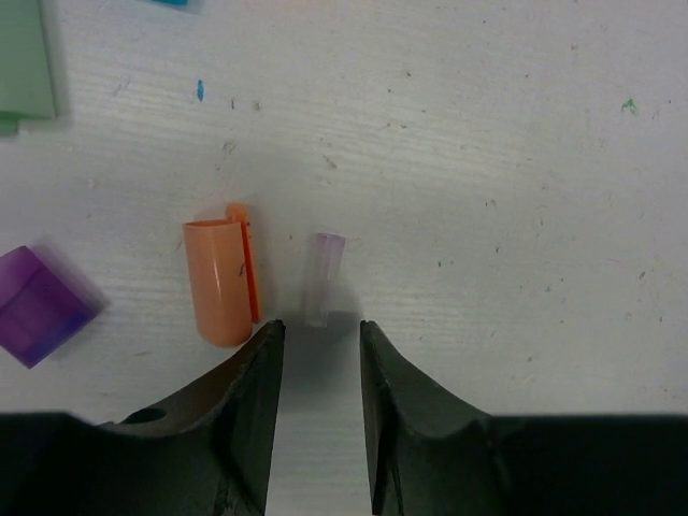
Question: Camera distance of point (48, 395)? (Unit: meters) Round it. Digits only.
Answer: 0.14

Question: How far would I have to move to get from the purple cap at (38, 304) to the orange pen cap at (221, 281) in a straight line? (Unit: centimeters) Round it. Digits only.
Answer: 6

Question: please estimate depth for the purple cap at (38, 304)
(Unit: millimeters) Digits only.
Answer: 125

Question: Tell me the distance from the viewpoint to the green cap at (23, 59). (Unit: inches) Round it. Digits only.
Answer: 4

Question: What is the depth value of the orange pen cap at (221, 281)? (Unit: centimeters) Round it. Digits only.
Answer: 13

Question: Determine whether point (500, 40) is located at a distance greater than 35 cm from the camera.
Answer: nope

